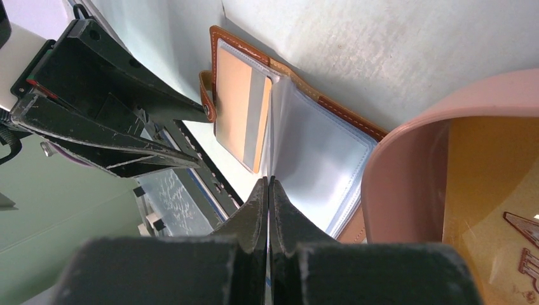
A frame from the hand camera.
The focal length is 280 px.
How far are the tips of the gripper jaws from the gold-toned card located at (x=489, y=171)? Roughly 9.6cm.
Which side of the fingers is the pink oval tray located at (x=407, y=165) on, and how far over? Around 5.0cm to the right.
